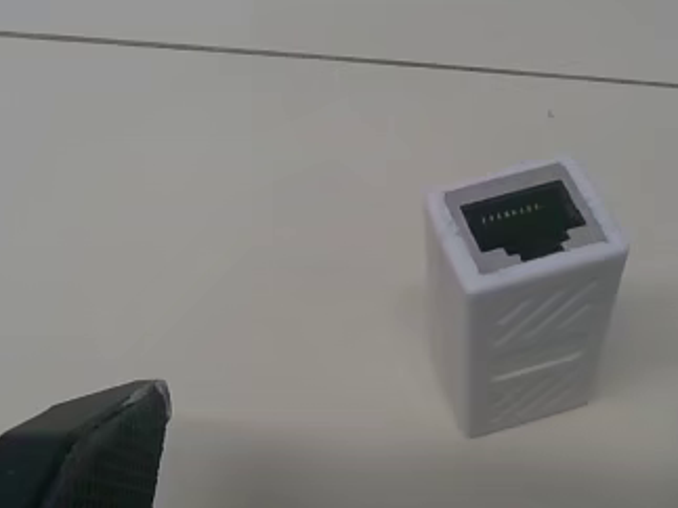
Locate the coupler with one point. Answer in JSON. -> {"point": [532, 303]}
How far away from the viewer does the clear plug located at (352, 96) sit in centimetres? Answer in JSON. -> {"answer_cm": null}
